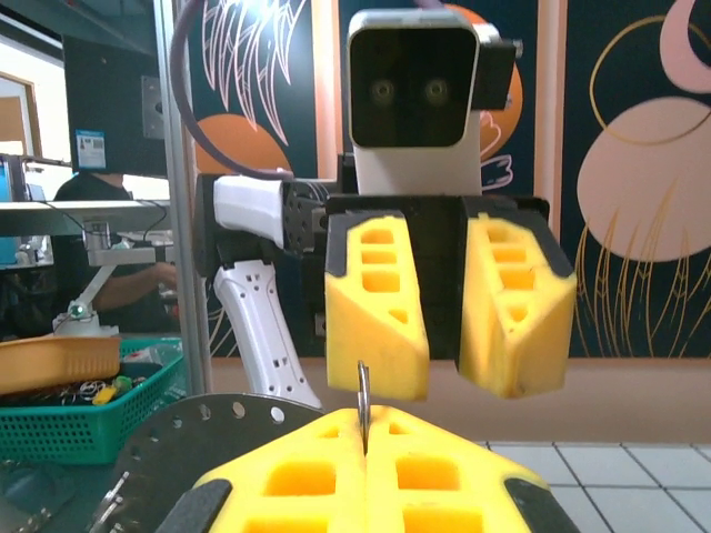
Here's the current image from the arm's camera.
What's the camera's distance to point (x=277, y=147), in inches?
Depth: 28.6 inches.

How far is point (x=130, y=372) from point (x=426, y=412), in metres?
I get 0.540 metres.

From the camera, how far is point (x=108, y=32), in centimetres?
Around 398.0 centimetres.

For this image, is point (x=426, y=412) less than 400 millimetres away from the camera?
nope

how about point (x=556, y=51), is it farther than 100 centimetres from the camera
nope

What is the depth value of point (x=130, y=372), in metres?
0.803 metres or so.

